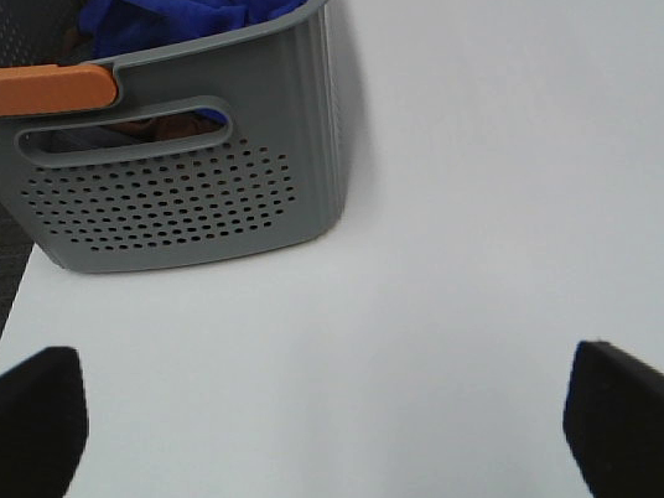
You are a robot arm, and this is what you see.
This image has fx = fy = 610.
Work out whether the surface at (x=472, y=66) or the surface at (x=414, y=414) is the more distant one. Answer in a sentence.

Out of the surface at (x=472, y=66) and the surface at (x=414, y=414), the one further from the camera is the surface at (x=472, y=66).

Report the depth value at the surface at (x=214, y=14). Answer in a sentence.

The distance between the lens and the surface at (x=214, y=14) is 49.1 cm.

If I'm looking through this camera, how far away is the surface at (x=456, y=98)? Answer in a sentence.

In camera coordinates, the surface at (x=456, y=98) has a depth of 55.2 cm.

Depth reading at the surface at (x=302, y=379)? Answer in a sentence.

From where the picture was taken, the surface at (x=302, y=379) is about 39.8 cm away.

